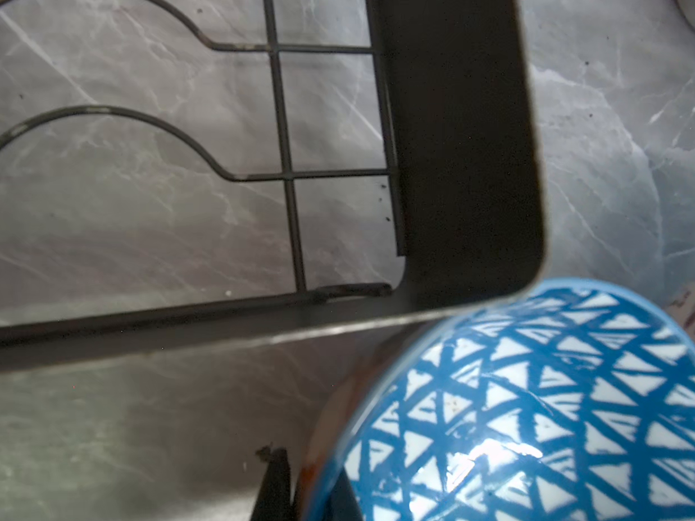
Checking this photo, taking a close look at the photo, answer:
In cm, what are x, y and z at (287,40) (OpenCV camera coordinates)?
(-2.2, -7.4, 13.3)

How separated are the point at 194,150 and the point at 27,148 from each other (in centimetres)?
4.8

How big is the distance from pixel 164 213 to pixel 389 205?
80mm

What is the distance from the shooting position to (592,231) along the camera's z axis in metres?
0.181

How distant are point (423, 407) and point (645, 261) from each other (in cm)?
13.7

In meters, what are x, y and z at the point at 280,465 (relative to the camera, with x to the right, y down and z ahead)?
(-0.015, 0.042, 0.082)

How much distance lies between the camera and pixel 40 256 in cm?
10.2

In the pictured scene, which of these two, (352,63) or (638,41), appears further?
(638,41)

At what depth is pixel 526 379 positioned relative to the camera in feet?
0.410

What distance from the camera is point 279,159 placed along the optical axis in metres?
0.130

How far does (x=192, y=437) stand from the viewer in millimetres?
114

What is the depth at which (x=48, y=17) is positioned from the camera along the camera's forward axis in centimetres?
10.6

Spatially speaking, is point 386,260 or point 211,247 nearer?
point 211,247

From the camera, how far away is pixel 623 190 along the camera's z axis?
19.0cm

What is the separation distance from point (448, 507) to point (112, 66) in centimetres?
17.4

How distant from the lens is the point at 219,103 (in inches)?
4.85

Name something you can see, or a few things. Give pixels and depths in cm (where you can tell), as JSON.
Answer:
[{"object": "dish rack", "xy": [468, 158]}, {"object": "blue triangle bowl", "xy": [539, 437], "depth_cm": 13.0}]

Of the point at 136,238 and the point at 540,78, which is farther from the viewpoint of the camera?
the point at 540,78
